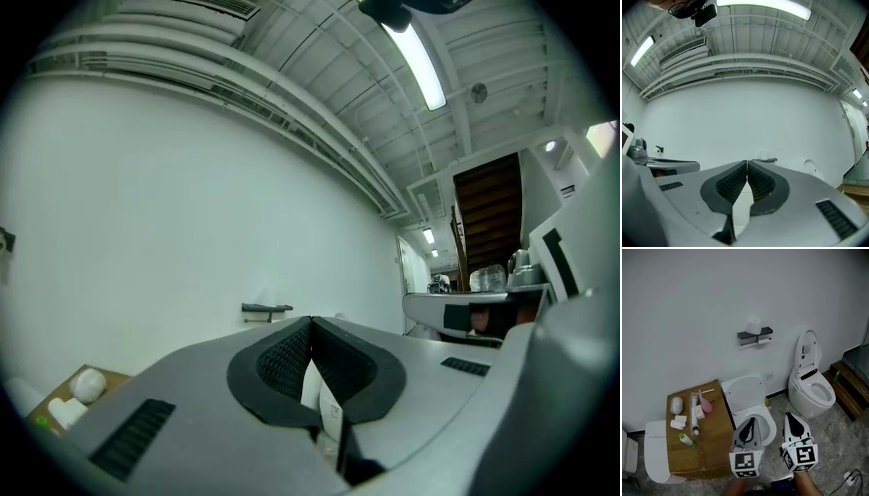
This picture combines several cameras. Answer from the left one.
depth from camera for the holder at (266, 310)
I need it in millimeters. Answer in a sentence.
The z-distance from the camera to the holder at (266, 310) is 802 millimeters.
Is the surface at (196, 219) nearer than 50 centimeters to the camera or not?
Nope.
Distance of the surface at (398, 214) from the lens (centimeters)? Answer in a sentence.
The camera sees the surface at (398, 214) at a depth of 254.7 centimeters.
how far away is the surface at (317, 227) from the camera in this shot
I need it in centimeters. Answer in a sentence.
The surface at (317, 227) has a depth from the camera of 133.5 centimeters.
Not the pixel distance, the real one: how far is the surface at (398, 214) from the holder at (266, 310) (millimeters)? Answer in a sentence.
The actual distance between the surface at (398, 214) and the holder at (266, 310) is close to 2818 millimeters.
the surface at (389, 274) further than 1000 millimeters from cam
Yep.
